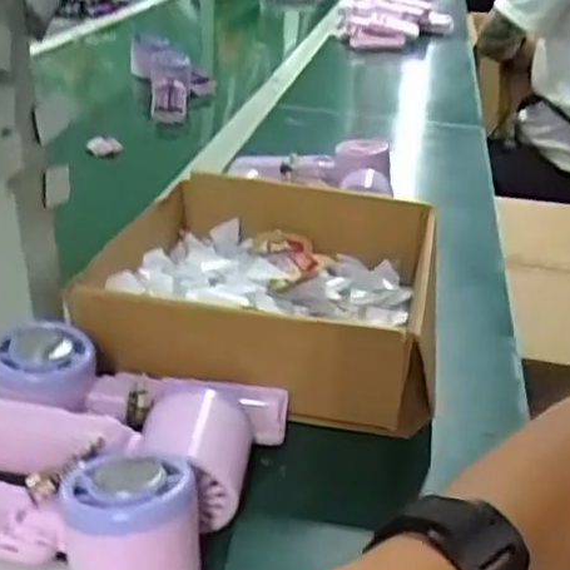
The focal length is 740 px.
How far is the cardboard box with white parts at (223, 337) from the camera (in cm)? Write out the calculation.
Edge pixels: (64, 289), (435, 342)
Actual size ≈ 26.8 cm
Size in the image = √((435 − 64)² + (342 − 289)²) = 375 px
Distance from the camera = focal length × actual size / size in the image = 740 × 26.8 / 375 = 52.9 cm
